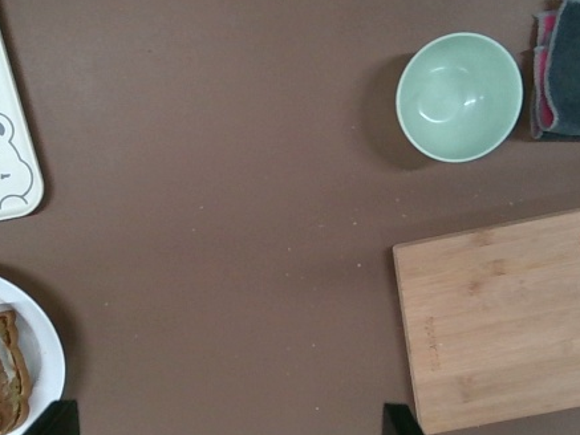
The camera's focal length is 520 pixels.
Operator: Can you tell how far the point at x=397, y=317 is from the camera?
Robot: 59.6 centimeters
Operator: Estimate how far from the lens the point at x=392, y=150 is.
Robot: 55.8 centimeters
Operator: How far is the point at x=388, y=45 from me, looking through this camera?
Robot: 53.5 centimeters
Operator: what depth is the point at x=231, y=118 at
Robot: 54.2 centimeters
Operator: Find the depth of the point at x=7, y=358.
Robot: 55.5 centimeters
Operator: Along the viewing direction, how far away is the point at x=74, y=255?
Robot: 56.4 centimeters
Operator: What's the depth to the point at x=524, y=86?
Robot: 54.9 centimeters
